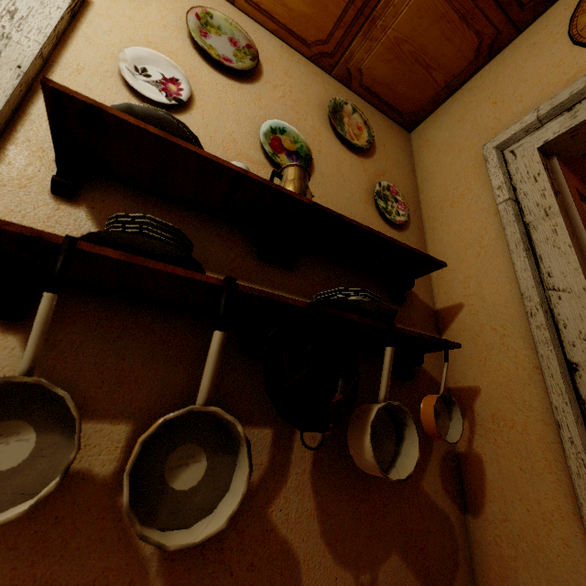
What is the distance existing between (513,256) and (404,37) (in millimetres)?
1439

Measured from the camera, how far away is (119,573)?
71 cm

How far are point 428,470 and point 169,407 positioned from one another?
116 centimetres

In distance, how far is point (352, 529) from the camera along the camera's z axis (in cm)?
104

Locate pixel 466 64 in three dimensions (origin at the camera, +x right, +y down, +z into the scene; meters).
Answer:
(1.09, -1.44, 1.85)

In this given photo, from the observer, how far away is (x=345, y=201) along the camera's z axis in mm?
1612

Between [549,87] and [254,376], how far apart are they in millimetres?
2010

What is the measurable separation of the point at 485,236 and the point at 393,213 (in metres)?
0.51

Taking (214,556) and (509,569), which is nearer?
(214,556)

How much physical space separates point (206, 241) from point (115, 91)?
66 centimetres

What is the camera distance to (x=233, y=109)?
1389mm

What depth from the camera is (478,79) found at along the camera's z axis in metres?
1.87

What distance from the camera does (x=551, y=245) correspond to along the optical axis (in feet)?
4.29

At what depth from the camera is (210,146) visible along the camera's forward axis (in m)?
1.25

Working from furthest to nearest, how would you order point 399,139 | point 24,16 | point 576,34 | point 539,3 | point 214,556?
point 399,139, point 539,3, point 576,34, point 24,16, point 214,556

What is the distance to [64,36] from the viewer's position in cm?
106

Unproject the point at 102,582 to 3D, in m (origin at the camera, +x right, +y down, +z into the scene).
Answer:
(-0.45, 0.68, 0.69)

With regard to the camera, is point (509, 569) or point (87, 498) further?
point (509, 569)

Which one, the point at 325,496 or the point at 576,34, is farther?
the point at 576,34

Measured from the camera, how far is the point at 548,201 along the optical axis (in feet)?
4.47

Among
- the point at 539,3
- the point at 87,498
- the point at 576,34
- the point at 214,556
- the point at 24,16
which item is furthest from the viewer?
the point at 539,3

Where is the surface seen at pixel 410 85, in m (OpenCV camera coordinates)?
(0.80, -1.40, 1.98)

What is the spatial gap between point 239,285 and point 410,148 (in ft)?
6.79
